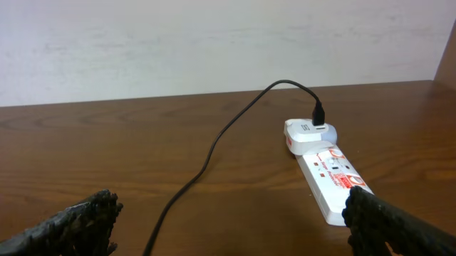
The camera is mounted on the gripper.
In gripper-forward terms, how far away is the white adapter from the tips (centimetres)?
Estimated 17.6 cm.
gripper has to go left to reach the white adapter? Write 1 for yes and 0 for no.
0
